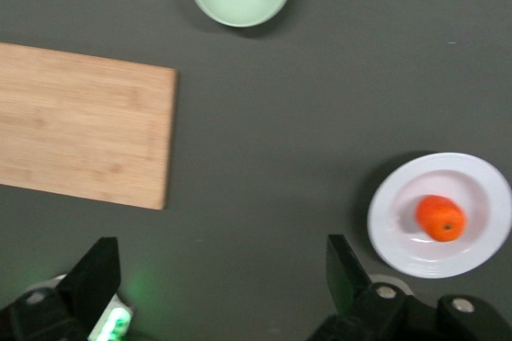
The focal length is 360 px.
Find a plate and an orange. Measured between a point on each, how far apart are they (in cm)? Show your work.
Plate: pixel (460, 177), depth ≈ 55.4 cm
Orange: pixel (440, 217), depth ≈ 52.8 cm
Gap across the image ≈ 7.2 cm
Depth gap = 55.4 - 52.8 = 2.6 cm
Distance = √(gap across the image² + depth gap²) = √(7.2² + 2.6²) = 7.7 cm
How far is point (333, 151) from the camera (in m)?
0.572
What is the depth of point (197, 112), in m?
0.569
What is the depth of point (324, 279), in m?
0.628
